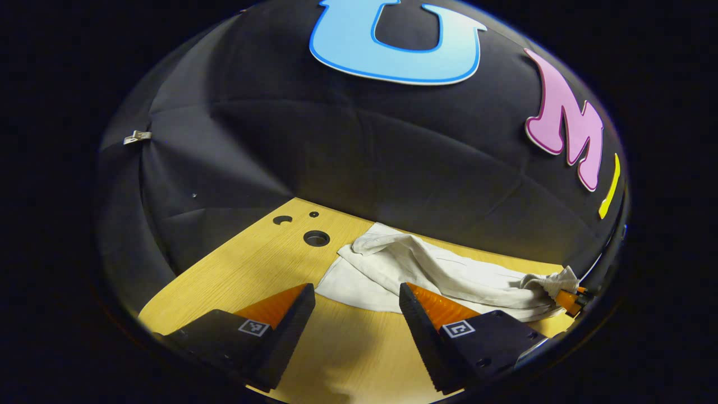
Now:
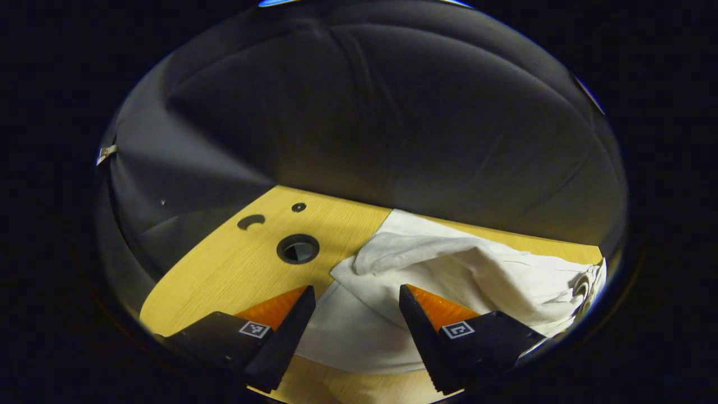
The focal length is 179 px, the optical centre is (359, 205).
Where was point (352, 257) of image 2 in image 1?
[350, 243]
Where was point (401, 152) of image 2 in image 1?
[383, 189]
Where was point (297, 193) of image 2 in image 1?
[311, 204]
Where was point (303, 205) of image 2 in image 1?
[316, 213]
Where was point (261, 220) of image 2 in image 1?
[289, 219]
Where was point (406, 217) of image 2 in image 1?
[384, 227]
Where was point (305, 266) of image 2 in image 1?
[321, 248]
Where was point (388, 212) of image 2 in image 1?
[372, 223]
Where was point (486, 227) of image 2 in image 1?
[437, 238]
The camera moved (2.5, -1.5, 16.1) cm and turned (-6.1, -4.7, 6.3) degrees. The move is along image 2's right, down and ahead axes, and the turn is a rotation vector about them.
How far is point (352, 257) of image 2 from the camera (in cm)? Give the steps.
Same point in image 1: (350, 243)
Lens distortion: too large to triangulate
Estimated depth ≈ 20.0 cm
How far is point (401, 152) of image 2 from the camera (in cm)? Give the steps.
Same point in image 1: (383, 189)
Lens distortion: too large to triangulate
Estimated depth ≈ 18.6 cm
